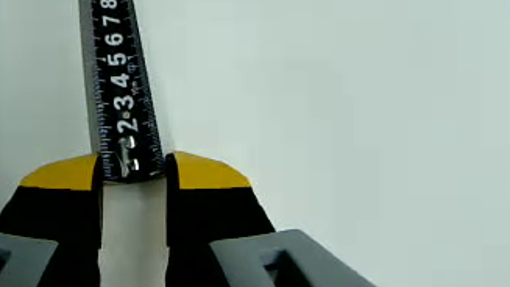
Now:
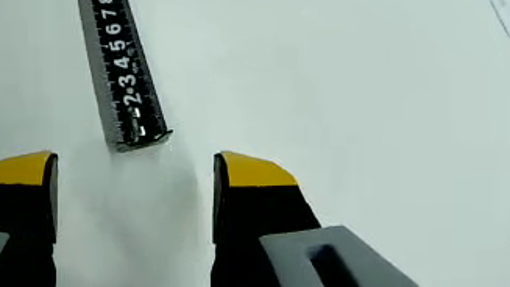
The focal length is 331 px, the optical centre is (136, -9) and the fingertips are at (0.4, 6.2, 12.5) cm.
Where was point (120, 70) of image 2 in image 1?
[117, 90]
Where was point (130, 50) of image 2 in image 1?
[130, 66]
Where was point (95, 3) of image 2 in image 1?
[96, 8]
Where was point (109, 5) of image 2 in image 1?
[112, 11]
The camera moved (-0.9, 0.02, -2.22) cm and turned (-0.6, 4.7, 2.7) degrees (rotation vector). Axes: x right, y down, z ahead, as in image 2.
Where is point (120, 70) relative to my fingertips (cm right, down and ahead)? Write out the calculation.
Match in image 1: (117, 90)
Lens distortion: small
Without the rotation = (117, 90) rotated by (0.6, -4.7, -2.7) degrees = (94, 88)
Disparity in x = 94 - 120 = -26 px
Pixels from centre = 94 - 136 = -42 px
Depth = (focal length × move right - pixels from centre × move ahead) / disparity = (331 × (-0.9) - (-42) × (-2.22)) / (-26) = (-297.9 - 93.24) / (-26) = -391.14 / (-26) = 15.0 cm
Right of the camera = (x - centre x) × depth / focal length = (120 - 136) × 15.0 / 331 = -0.7 cm
Down from the camera = (y - centre y) × depth / focal length = (70 - (-9)) × 15.0 / 331 = 3.6 cm
From the fingertips = (right, down, depth) - fingertips = (-0.7, 3.6, 15.0) - (0.4, 6.2, 12.5) = (-1.1, -2.6, 2.5) cm
Would the fingertips close on that exact spot? no
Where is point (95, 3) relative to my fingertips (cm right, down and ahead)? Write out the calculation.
Match in image 1: (96, 8)
Lens distortion: small
Without the rotation = (96, 8) rotated by (0.6, -4.7, -2.7) degrees = (69, 7)
Disparity in x = 69 - 95 = -26 px
Pixels from centre = 69 - 136 = -67 px
Depth = (focal length × move right - pixels from centre × move ahead) / disparity = (331 × (-0.9) - (-67) × (-2.22)) / (-26) = (-297.9 - 148.74) / (-26) = -446.64 / (-26) = 17.2 cm
Right of the camera = (x - centre x) × depth / focal length = (95 - 136) × 17.2 / 331 = -2.1 cm
Down from the camera = (y - centre y) × depth / focal length = (3 - (-9)) × 17.2 / 331 = 0.6 cm
From the fingertips = (right, down, depth) - fingertips = (-2.1, 0.6, 17.2) - (0.4, 6.2, 12.5) = (-2.5, -5.6, 4.7) cm
Would the fingertips close on that exact spot? no
